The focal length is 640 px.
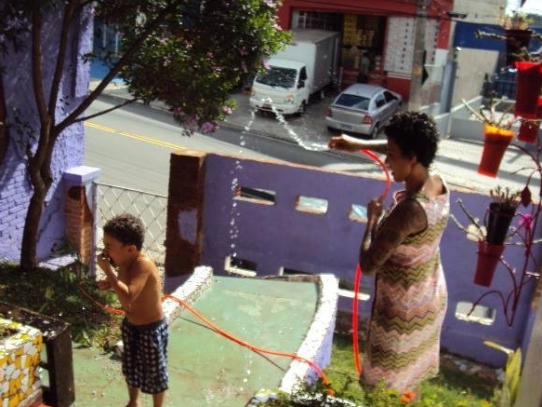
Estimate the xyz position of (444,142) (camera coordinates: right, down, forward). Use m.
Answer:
(5.89, -2.05, 21.78)

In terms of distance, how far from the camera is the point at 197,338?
506 centimetres

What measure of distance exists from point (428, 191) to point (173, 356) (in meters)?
2.57

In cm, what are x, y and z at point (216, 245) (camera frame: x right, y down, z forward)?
(-72, 55, 834)

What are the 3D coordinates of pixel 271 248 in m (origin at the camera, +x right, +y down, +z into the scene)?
(0.01, 0.58, 8.28)

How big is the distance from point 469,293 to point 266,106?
14.2m

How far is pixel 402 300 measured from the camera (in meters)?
3.13

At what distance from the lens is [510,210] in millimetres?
3202

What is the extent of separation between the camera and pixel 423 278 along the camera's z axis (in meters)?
3.12

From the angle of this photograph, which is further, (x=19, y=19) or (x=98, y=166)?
(x=98, y=166)

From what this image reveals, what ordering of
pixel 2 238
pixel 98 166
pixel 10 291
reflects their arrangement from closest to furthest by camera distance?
pixel 10 291
pixel 2 238
pixel 98 166

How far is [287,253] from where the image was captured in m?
8.26

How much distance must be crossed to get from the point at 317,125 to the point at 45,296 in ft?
52.6

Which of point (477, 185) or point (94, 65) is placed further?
point (94, 65)

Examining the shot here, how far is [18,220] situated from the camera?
711cm

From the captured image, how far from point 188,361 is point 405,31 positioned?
66.4 feet

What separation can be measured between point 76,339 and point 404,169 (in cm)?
302

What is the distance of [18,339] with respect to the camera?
294 centimetres

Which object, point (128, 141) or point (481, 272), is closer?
point (481, 272)

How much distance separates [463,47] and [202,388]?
21.9m

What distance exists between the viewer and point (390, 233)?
290 centimetres

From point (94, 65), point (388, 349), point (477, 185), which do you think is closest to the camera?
point (388, 349)

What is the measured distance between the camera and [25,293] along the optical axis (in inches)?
214
